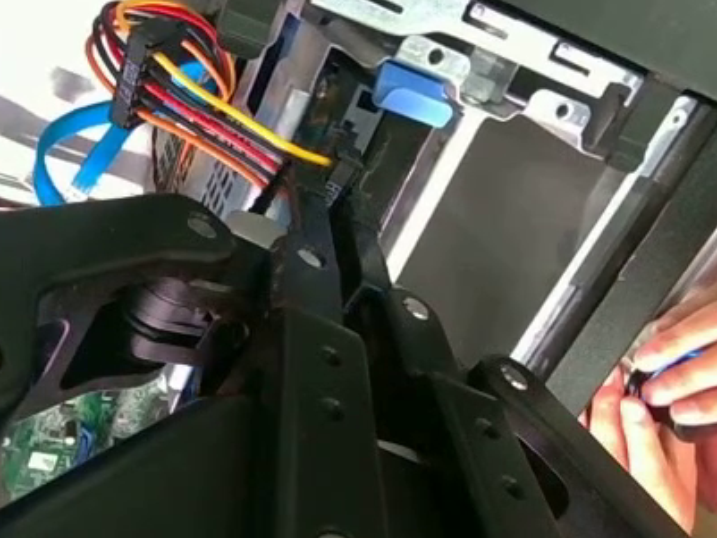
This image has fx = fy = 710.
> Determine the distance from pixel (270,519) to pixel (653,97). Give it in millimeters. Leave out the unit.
135
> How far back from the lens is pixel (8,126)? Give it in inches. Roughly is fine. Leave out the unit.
11
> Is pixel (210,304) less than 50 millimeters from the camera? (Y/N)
N
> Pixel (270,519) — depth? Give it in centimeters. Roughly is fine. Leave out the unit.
7
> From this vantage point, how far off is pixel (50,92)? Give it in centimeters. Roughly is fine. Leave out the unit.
28
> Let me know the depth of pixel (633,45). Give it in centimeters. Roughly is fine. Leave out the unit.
15
